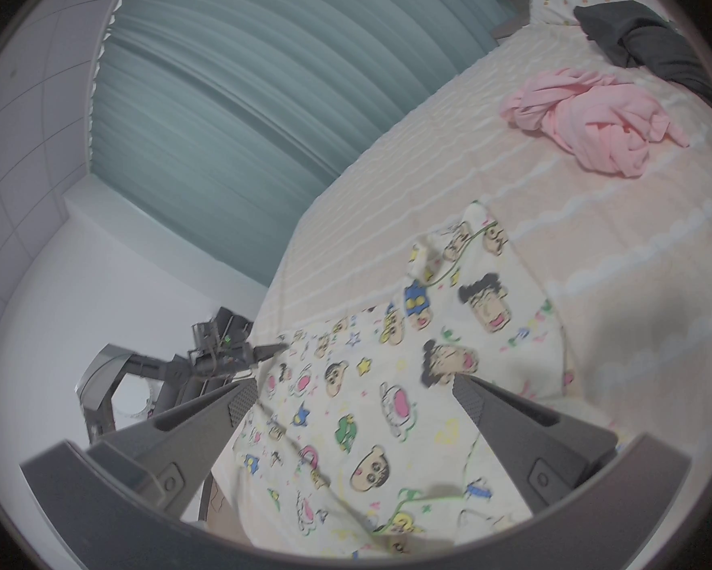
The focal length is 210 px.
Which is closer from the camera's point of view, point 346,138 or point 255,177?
point 346,138

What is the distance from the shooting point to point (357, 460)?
186mm

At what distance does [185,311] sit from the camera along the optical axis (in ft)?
5.778

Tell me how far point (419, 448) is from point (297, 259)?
77.4cm

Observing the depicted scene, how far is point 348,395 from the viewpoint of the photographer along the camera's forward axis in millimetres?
250

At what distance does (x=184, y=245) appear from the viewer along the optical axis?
71.41 inches

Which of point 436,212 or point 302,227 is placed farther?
point 302,227

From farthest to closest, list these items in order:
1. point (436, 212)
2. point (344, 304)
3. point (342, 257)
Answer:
point (342, 257) → point (344, 304) → point (436, 212)

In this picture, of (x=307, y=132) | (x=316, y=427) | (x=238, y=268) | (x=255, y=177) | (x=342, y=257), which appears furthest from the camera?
(x=238, y=268)

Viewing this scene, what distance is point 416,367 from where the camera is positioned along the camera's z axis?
0.198 meters

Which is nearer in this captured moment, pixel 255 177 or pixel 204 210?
pixel 255 177

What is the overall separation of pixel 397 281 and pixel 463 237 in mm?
110

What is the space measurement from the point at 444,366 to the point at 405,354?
0.053 metres

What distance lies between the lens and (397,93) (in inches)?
33.68

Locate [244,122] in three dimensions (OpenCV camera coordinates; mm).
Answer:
(-701, -1021, 998)

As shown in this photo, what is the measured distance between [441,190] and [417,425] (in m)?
0.336

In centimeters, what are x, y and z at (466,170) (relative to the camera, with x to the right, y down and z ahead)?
(18.2, -18.4, 29.1)

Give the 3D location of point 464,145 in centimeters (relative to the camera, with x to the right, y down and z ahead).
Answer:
(21.0, -26.3, 32.4)

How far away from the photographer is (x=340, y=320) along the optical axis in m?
0.344

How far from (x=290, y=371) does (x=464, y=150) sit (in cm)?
54.4

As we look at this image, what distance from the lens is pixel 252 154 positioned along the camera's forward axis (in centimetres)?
117.2

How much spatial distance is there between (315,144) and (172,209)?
1.568m

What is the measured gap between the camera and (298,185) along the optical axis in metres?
1.354
